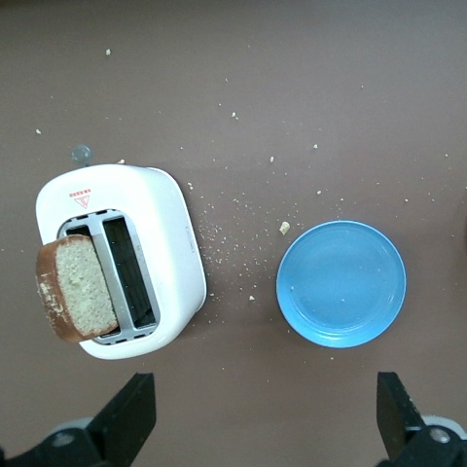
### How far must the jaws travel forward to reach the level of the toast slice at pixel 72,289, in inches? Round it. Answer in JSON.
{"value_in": 8}

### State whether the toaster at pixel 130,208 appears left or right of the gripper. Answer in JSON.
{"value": "left"}

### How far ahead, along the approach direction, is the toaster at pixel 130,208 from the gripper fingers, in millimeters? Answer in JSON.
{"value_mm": 253}

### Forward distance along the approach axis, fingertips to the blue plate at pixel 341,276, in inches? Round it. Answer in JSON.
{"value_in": 17}

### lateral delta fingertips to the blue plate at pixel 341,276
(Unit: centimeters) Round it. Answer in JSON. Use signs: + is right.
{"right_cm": 9}

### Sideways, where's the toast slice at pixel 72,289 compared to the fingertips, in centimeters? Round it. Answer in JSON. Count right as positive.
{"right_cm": -20}

